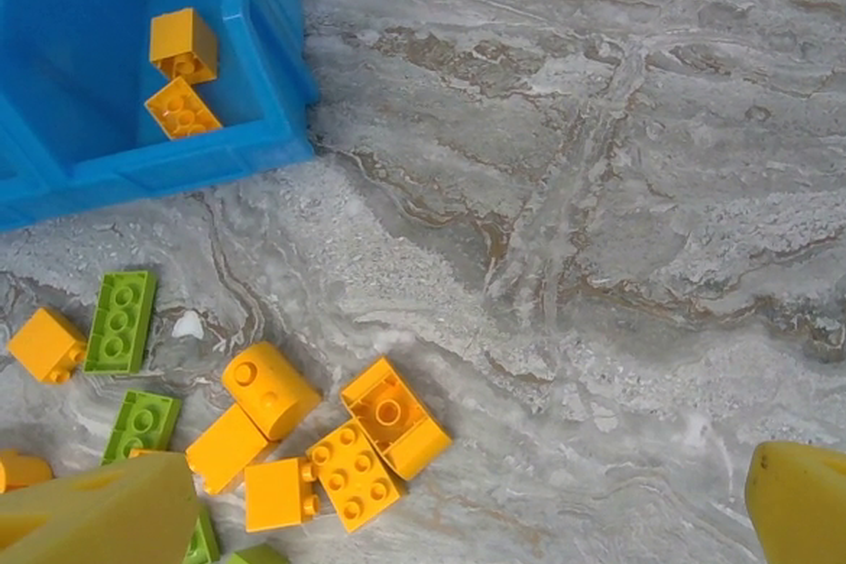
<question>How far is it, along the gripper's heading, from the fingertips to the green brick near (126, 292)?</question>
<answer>24.7 centimetres.</answer>
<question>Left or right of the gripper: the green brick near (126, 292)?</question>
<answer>Left.</answer>
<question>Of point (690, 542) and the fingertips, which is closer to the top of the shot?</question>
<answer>The fingertips.</answer>
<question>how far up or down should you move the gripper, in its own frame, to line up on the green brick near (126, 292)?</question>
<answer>Down by 9.9 centimetres.</answer>
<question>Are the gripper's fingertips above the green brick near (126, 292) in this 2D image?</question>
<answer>No.</answer>
